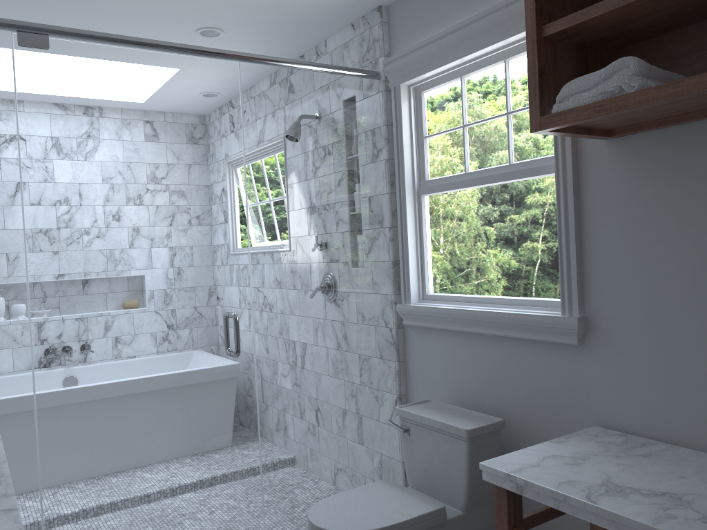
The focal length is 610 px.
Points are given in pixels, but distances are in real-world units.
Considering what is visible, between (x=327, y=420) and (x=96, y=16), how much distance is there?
3.74m

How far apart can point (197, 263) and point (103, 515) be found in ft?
9.61

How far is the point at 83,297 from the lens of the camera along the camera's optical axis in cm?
605

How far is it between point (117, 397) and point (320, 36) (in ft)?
11.2

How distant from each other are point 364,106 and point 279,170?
1177 mm

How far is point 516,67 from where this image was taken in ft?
48.5

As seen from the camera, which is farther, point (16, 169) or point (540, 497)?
point (16, 169)

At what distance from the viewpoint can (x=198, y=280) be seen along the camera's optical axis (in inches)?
261

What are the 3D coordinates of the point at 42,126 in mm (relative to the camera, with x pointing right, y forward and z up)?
(-3337, 6569, 1485)

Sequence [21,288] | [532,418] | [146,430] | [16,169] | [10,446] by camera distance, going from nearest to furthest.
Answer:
[532,418] → [10,446] → [146,430] → [21,288] → [16,169]

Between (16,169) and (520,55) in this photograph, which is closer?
(520,55)

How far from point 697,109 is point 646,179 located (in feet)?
0.87

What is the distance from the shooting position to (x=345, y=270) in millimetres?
5890

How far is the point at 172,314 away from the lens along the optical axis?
20.7 ft

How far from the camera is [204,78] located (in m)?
6.90

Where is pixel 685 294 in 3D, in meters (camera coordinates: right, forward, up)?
(0.97, 1.79, -0.09)

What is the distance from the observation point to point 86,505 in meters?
4.42

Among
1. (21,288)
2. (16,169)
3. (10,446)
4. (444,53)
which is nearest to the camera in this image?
(444,53)

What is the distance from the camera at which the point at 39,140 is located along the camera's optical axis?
649 centimetres

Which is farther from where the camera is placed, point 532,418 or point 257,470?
point 257,470

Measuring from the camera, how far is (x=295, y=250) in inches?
242

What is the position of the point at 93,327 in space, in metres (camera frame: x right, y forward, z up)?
(-2.50, 5.89, -0.60)

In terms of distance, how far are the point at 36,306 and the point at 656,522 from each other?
19.1 feet
